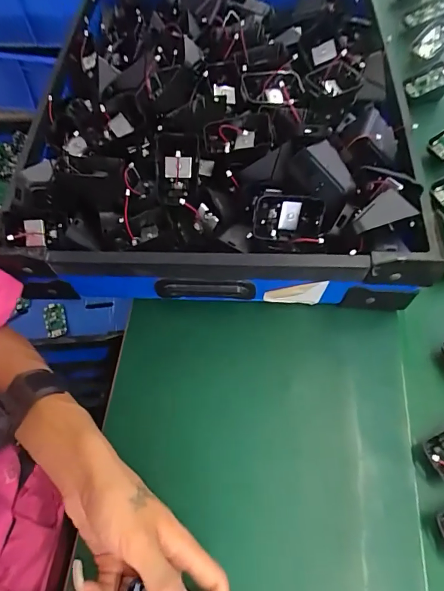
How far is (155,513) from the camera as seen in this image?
0.819 ft

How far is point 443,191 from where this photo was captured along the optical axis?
495 mm

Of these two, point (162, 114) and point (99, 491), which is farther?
point (162, 114)

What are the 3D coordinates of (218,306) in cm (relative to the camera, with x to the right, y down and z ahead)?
(-0.4, 1.4, 42.4)

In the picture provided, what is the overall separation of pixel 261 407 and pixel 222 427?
1.85 inches

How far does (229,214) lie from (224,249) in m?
0.039

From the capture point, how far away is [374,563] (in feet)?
1.024

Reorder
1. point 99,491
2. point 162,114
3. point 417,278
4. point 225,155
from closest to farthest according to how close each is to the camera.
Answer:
point 99,491
point 417,278
point 225,155
point 162,114

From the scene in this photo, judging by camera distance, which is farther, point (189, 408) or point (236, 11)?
point (236, 11)

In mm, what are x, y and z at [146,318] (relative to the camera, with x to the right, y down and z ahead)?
(-87, 27, 427)

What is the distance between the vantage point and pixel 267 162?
397mm

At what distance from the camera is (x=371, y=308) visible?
0.423 m

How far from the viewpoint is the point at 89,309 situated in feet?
1.936

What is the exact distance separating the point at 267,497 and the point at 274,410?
0.089 metres

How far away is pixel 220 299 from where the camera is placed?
0.421m

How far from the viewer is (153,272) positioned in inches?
14.79

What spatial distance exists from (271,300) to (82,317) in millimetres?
333

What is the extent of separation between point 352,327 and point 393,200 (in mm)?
137

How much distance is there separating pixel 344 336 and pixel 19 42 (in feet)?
3.936

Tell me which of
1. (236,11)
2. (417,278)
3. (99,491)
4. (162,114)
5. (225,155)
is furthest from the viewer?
(236,11)

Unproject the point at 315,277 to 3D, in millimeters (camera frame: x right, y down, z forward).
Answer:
(90, -16, 369)

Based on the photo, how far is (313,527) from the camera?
34.9 centimetres

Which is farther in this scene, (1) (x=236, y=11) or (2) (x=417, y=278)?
(1) (x=236, y=11)
